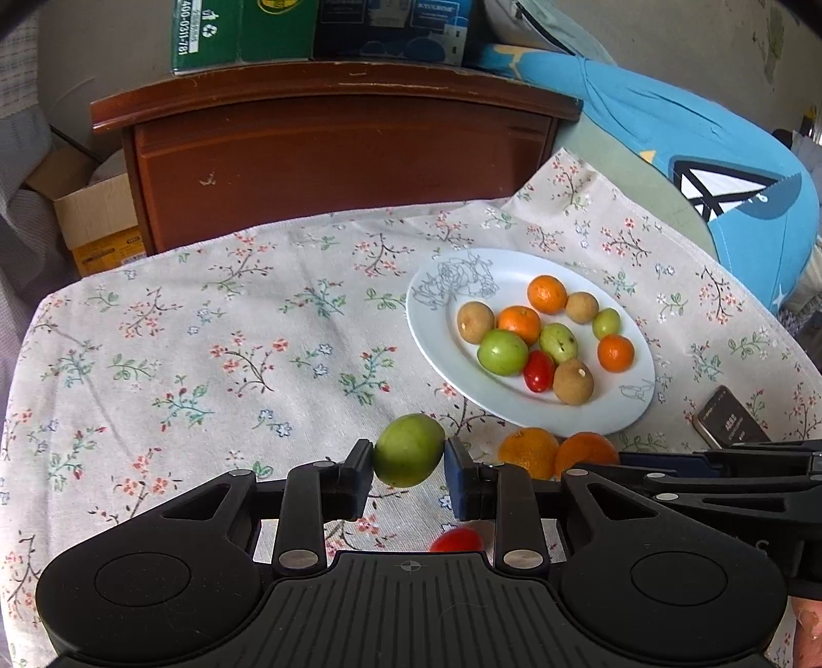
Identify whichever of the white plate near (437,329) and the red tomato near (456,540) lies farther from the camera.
white plate

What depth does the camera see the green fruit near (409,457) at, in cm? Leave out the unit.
14.1

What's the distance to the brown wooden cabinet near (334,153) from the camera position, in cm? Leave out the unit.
30.8

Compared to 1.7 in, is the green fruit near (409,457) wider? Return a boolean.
False

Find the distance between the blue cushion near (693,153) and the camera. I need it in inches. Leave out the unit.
9.8

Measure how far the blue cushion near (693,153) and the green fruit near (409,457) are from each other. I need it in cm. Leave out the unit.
36.3

